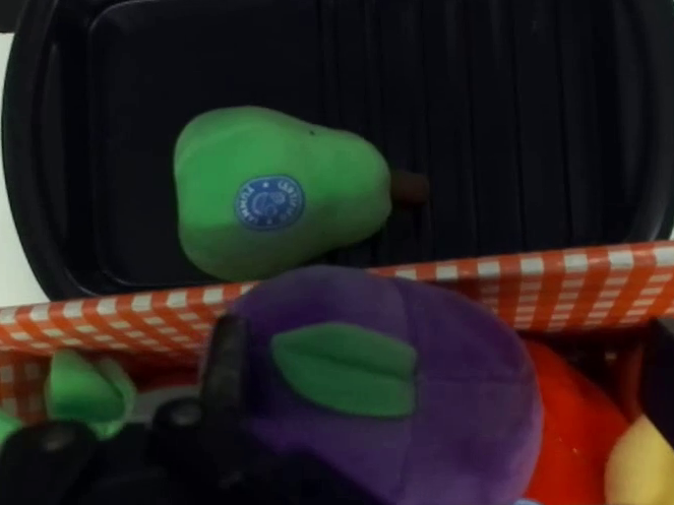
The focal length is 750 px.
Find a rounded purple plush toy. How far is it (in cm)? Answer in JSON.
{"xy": [436, 447], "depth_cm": 15.5}
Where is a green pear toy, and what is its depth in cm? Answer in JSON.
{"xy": [283, 178], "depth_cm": 24.5}
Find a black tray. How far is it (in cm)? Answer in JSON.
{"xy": [454, 28], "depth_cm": 29.9}
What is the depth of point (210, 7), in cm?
31.4
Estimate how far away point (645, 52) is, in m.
0.27
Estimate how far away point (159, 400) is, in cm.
24.4
